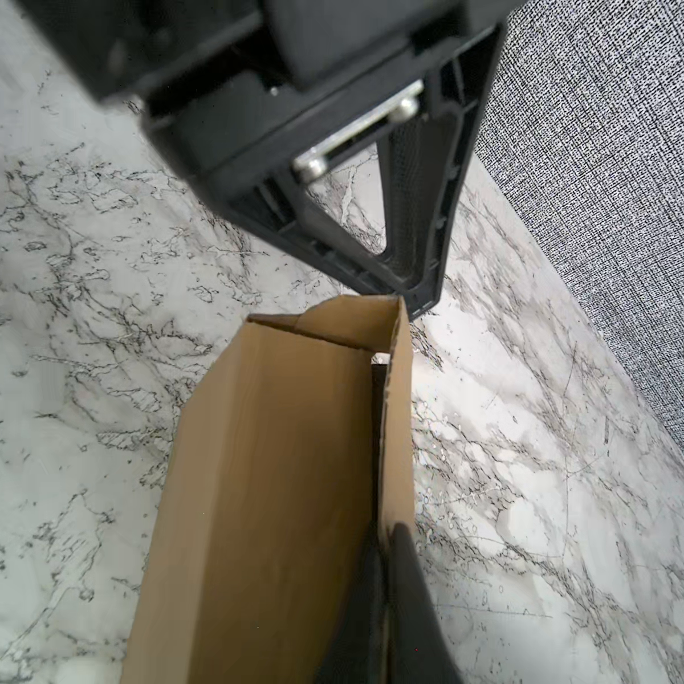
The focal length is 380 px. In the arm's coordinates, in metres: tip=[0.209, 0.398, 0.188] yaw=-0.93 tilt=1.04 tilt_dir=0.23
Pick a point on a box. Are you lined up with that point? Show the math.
Box: pixel (289, 457)
Going straight down, the gripper lands at: (334, 542)
Error right in the picture ≈ -0.016 m
Error up in the picture ≈ 0.022 m
Picture right, in the arm's axes = (cos(yaw), sin(yaw)) = (cos(-0.93), sin(-0.93)) = (0.598, -0.802)
Picture up, in the arm's axes = (-sin(yaw), cos(yaw)) = (0.802, 0.598)
Move = error right * picture right + error up * picture up = -0.016 * (0.598, -0.802) + 0.022 * (0.802, 0.598) = (0.008, 0.026) m
Target = tip + move = (0.209, 0.398) + (0.008, 0.026) = (0.217, 0.424) m
Length of the move = sqrt(0.008^2 + 0.026^2) = 0.027 m
Lined up (within 0.02 m)? 0.027 >= 0.02, so no
